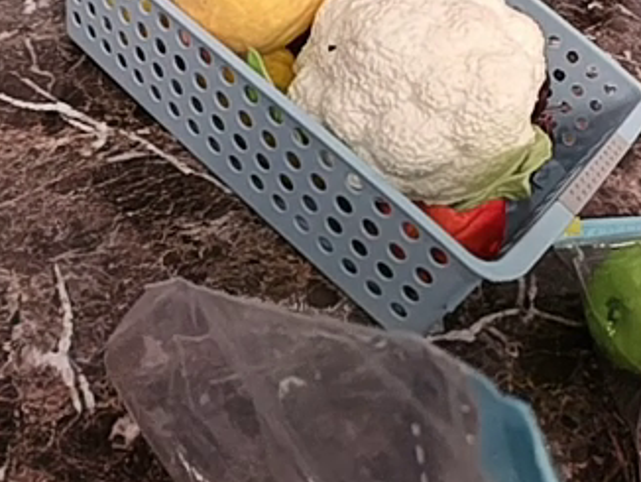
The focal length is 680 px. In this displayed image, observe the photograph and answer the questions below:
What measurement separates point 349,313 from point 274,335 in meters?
0.040

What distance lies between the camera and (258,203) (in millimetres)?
325

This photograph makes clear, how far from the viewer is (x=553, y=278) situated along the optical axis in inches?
14.50

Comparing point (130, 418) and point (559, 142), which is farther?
point (559, 142)

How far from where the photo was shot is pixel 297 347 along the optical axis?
0.297 m

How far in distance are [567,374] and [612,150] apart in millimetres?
119

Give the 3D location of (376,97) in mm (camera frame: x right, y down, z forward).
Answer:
(20, -54, 248)

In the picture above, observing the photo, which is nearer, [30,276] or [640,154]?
[30,276]

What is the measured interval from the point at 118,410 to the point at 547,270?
0.244m

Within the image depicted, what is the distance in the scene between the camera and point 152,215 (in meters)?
0.320

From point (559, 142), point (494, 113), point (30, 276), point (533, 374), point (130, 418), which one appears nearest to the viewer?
point (494, 113)

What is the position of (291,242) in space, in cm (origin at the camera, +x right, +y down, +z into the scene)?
(-1.4, 0.1, 32.4)

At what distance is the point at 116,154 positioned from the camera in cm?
33.5

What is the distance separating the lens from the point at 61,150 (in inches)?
12.86

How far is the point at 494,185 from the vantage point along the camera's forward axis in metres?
0.255

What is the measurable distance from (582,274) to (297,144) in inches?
6.12

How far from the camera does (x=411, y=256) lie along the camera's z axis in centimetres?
26.9

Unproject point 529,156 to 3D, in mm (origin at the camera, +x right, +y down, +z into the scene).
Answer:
(80, -34, 251)

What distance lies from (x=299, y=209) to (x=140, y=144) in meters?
0.100

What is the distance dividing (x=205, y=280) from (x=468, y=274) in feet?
0.401

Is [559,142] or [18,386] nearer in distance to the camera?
[18,386]

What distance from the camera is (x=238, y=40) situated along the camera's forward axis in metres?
0.284

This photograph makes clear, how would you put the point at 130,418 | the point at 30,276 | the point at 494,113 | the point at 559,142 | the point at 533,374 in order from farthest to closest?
1. the point at 559,142
2. the point at 533,374
3. the point at 30,276
4. the point at 130,418
5. the point at 494,113
